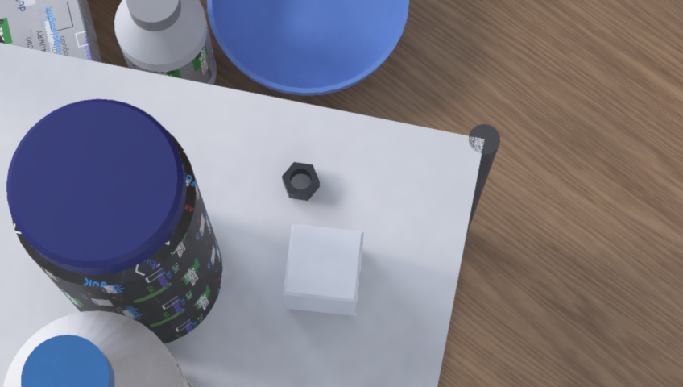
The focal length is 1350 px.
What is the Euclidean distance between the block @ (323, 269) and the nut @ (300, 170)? 6.3 centimeters
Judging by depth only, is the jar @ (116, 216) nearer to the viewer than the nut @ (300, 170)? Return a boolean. true
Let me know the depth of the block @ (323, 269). 60.9 centimeters
